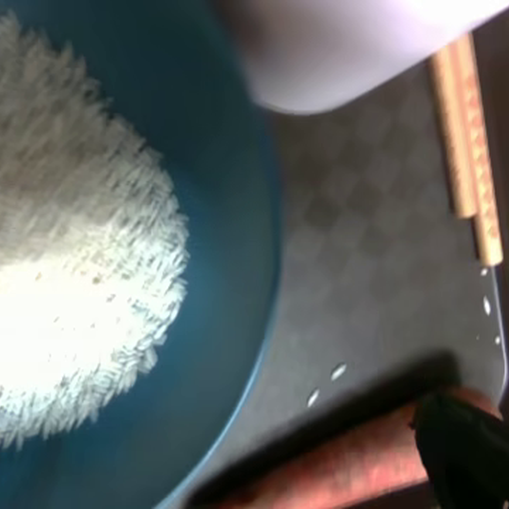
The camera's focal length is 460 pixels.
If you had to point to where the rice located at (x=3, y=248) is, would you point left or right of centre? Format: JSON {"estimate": "left"}
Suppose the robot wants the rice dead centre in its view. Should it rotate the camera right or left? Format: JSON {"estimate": "left"}
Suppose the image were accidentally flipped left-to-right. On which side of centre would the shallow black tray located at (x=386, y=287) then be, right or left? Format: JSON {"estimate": "left"}
